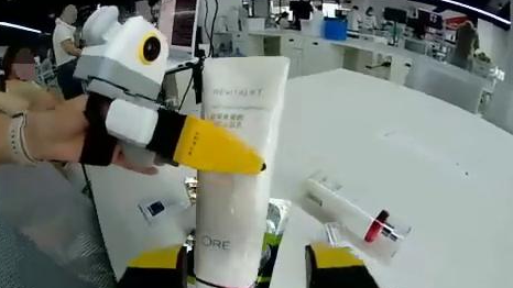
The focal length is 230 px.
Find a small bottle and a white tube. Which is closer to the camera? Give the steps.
Small bottle: at (377, 233), depth: about 23.4 cm
White tube: at (242, 89), depth: about 13.4 cm
Depths: 13.4 < 23.4
Answer: white tube
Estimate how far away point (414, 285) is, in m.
0.182
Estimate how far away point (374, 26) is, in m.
4.128
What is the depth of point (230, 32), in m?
3.618
